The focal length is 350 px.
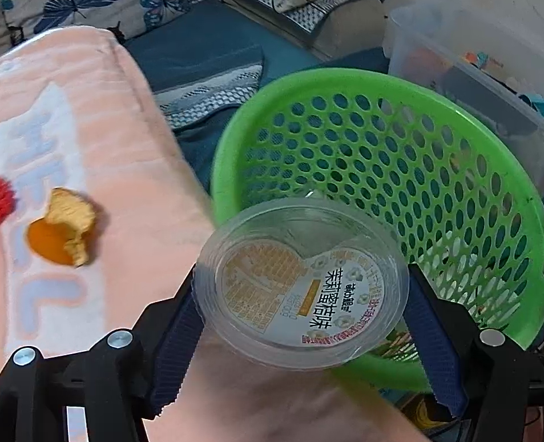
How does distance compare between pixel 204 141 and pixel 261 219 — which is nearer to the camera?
pixel 261 219

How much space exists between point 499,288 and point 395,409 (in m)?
0.159

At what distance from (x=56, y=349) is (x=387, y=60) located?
99.8cm

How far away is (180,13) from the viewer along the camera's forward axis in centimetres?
98.3

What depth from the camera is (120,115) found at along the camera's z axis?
265 mm

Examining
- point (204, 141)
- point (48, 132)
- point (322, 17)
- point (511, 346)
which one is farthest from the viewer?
point (322, 17)

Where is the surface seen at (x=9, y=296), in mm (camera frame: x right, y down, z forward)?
(-168, 53, 176)

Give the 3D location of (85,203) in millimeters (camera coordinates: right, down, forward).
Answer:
(-116, -8, 196)

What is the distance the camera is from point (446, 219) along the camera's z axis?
1.136 feet

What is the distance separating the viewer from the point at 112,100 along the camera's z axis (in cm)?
27.5

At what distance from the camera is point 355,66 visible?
2.703 ft

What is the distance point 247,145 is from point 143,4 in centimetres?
95.1

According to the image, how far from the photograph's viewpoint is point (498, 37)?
602mm

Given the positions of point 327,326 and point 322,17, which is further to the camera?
point 322,17

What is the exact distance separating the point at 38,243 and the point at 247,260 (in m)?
0.144

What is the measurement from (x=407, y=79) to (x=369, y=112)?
330 mm

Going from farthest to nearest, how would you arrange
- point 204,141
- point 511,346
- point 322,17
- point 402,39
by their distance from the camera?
point 322,17, point 204,141, point 402,39, point 511,346

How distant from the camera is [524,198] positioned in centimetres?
25.1

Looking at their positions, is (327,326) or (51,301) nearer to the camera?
(327,326)

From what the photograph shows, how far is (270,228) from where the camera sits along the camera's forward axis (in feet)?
0.389

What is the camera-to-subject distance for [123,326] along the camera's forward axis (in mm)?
176

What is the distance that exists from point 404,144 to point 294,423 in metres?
0.285

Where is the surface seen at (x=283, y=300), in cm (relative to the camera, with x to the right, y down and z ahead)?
(0.3, 2.4, 10.4)
